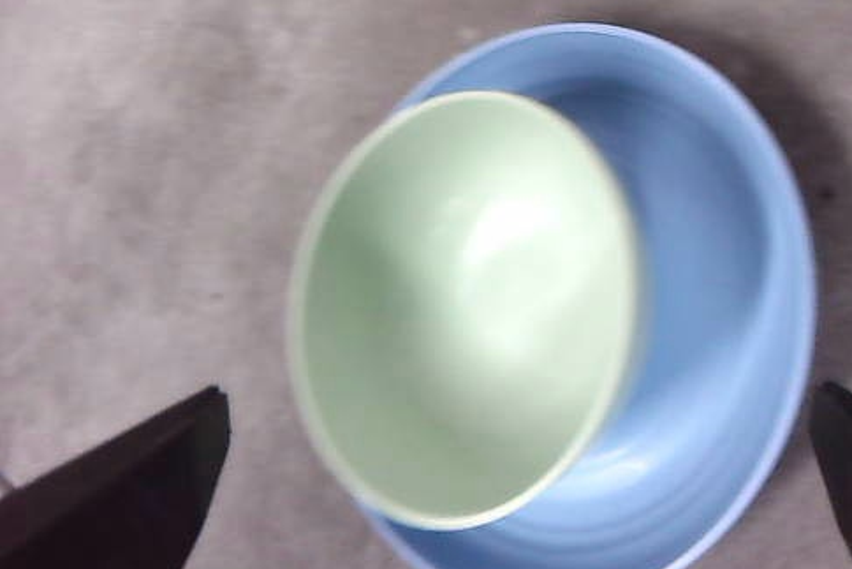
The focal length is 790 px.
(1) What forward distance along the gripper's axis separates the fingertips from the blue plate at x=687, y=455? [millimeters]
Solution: 112
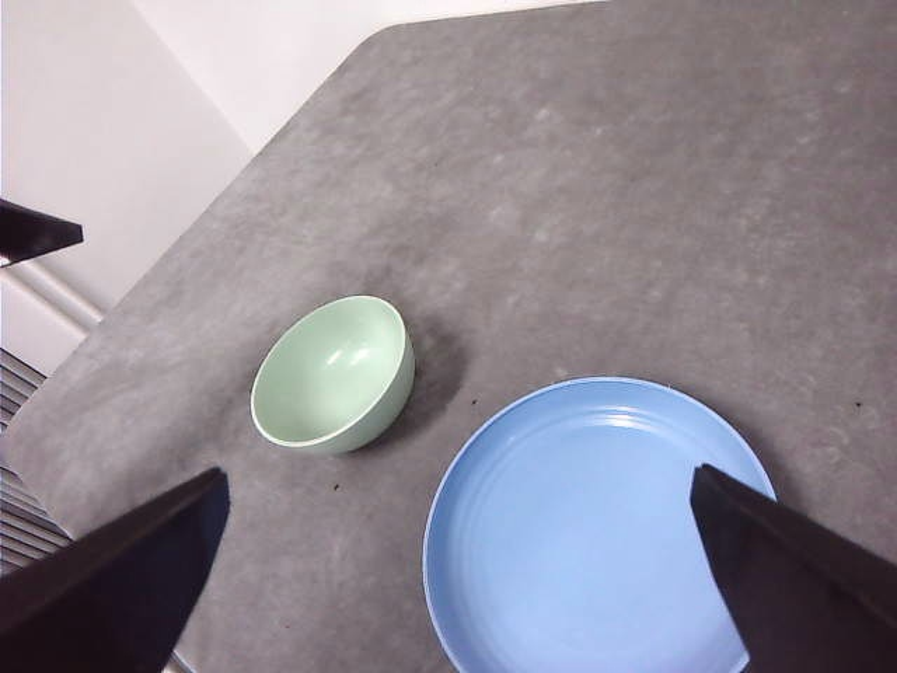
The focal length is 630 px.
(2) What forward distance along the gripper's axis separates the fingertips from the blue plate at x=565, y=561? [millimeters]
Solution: 192
